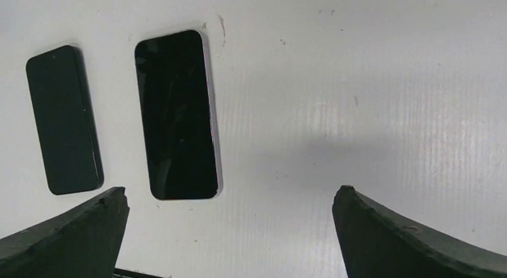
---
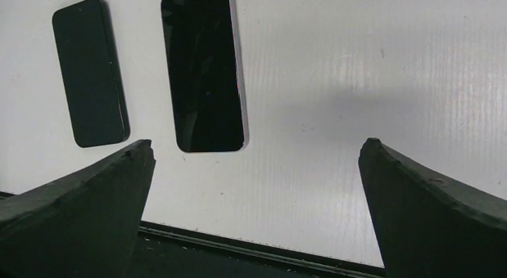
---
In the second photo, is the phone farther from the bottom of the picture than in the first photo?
yes
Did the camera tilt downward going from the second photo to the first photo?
no
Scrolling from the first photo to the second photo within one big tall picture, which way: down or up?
down
